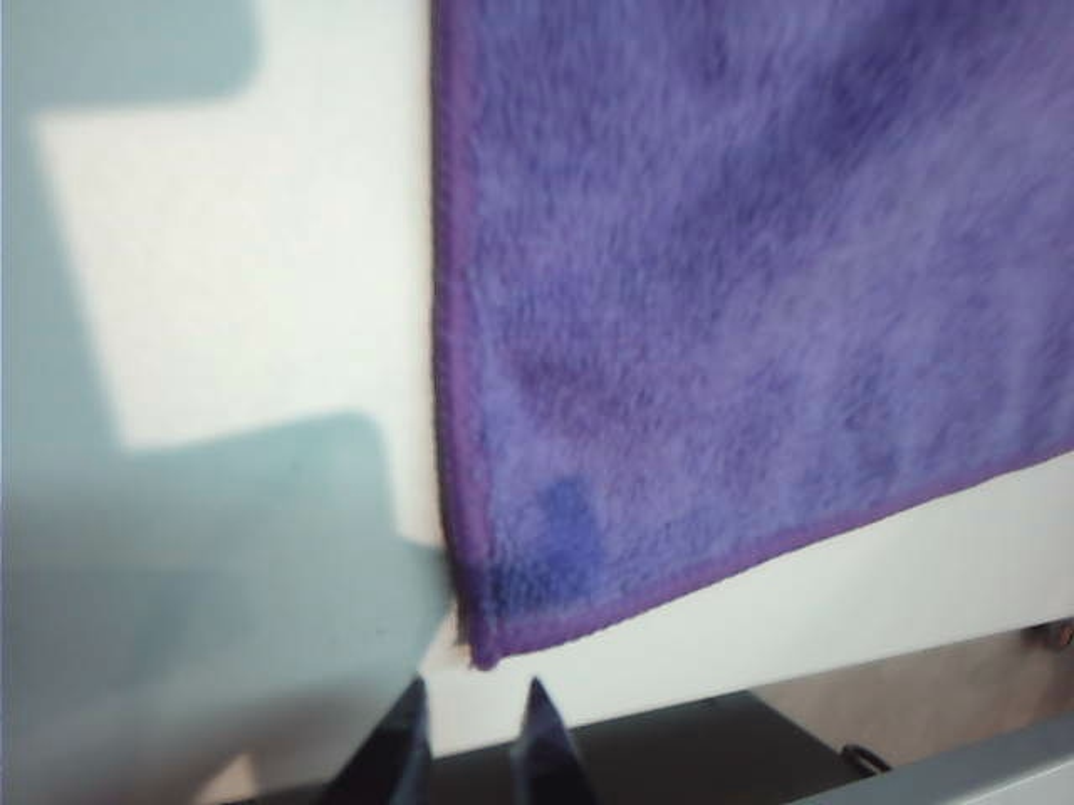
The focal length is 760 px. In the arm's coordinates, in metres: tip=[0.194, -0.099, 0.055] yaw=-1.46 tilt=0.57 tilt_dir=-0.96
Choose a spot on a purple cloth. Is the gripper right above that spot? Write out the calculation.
Purple cloth: pixel (755, 242)
Going straight down, the gripper lands at: (399, 600)
Error right in the image ≈ 0.061 m
Error up in the image ≈ 0.056 m
Image right, in the arm's axes = (cos(yaw), sin(yaw)) = (cos(-1.46), sin(-1.46)) = (0.111, -0.994)
Image up, in the arm's axes = (-sin(yaw), cos(yaw)) = (0.994, 0.111)
Move = error right × image right + error up × image up = 0.061 × (0.111, -0.994) + 0.056 × (0.994, 0.111) = (0.062, -0.054) m
Goal = tip + move = (0.194, -0.099) + (0.062, -0.054) = (0.256, -0.153) m
Distance to move = √(0.062² + (-0.054)²) = 0.082 m
Lined up (within 0.02 m)? 0.082 ≥ 0.02, so no
